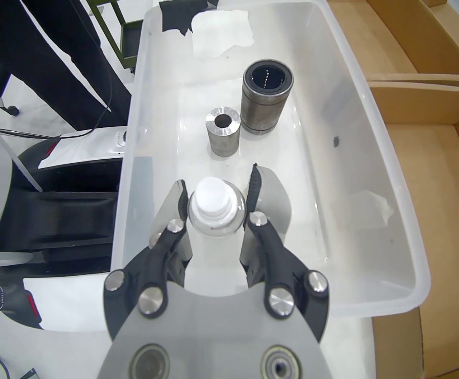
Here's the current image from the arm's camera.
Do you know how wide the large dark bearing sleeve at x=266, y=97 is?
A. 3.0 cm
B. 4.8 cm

B

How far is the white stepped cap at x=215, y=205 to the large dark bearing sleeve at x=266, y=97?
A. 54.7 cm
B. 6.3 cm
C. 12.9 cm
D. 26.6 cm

C

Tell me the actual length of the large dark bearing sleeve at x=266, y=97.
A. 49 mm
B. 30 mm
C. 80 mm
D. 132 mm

C

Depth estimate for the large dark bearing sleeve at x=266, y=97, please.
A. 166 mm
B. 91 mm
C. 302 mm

A

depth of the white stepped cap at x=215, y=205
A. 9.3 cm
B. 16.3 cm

A

